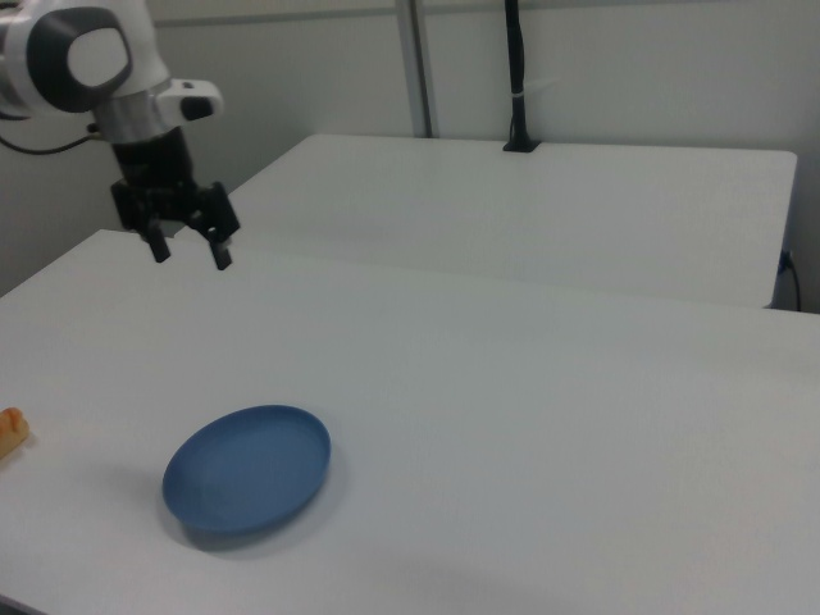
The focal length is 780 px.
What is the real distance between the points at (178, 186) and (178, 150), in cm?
4.0
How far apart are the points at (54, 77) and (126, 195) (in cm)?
23.7
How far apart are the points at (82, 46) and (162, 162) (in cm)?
16.1
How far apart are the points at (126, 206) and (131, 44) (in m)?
0.21
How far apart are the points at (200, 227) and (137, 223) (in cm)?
10.2
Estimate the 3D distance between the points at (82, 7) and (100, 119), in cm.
12.2
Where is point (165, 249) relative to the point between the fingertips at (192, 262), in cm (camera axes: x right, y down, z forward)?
-3.8, -1.7, 1.8
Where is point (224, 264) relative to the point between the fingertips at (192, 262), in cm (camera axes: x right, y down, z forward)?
4.6, 0.5, -3.1
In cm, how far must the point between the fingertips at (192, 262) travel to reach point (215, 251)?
5.6
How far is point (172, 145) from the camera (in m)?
0.83
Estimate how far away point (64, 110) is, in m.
0.70
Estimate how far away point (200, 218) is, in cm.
87.5
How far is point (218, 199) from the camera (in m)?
0.85
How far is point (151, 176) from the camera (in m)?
0.83
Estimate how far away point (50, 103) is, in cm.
68.7
